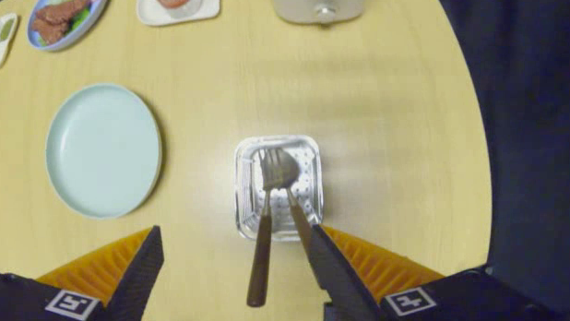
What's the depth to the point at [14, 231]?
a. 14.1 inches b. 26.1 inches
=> a. 14.1 inches
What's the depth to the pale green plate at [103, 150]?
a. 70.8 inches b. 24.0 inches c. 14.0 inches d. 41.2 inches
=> c. 14.0 inches
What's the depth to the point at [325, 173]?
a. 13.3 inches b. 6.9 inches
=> a. 13.3 inches
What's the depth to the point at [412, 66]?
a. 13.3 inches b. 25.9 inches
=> a. 13.3 inches
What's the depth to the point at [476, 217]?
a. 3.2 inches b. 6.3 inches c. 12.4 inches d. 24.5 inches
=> c. 12.4 inches
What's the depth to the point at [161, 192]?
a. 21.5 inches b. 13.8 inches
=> b. 13.8 inches
